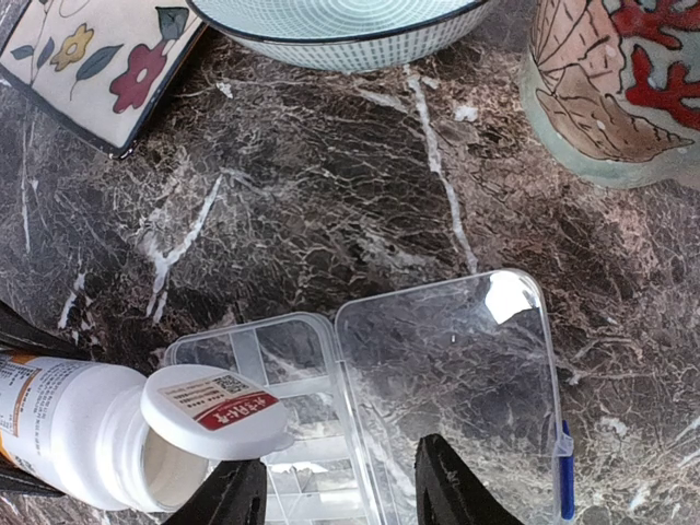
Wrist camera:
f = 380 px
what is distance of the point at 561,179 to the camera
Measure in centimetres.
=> 11.9
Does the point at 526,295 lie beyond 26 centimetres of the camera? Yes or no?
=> No
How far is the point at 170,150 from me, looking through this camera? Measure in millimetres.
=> 151
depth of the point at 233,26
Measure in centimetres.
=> 8.3
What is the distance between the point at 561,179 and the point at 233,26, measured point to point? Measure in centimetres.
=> 12.0
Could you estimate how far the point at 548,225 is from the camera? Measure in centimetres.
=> 12.0
